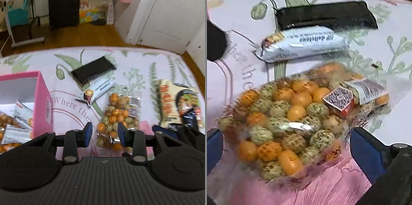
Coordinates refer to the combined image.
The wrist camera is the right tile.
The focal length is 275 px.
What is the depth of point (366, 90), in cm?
22.4
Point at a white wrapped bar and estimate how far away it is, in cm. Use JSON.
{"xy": [304, 43], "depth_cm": 27.8}
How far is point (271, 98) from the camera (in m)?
0.228
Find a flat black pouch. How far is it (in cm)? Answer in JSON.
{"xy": [326, 15], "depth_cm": 33.4}
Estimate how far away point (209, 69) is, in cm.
30.1
